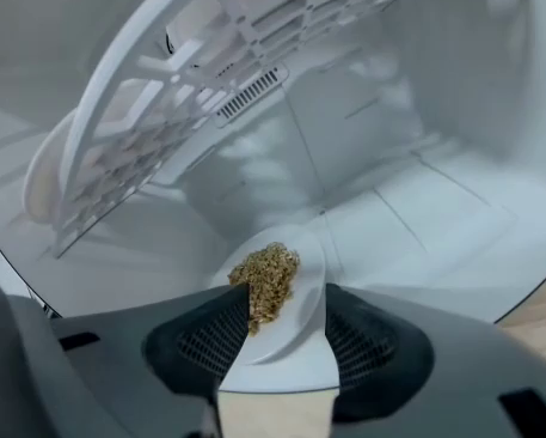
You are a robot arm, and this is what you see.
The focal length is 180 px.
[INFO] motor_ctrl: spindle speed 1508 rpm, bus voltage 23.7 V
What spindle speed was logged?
1508 rpm

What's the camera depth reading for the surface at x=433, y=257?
about 97 mm

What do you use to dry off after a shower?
A towel

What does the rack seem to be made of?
White plastic or coated metal

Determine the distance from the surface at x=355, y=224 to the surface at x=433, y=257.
about 79 mm

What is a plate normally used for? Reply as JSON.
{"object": "plate", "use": "holding or serving food"}

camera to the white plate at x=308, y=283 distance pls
about 155 mm

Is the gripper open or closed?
The gripper is open.

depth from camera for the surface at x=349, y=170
about 210 mm

